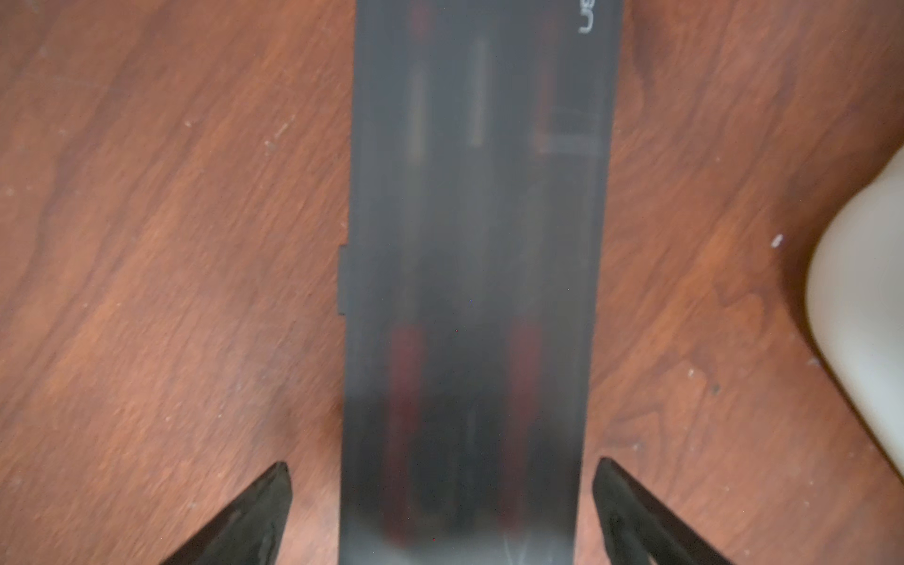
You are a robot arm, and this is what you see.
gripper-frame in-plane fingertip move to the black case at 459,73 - right: 0.5 cm, up: 10.0 cm
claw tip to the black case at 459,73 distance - 11.6 cm
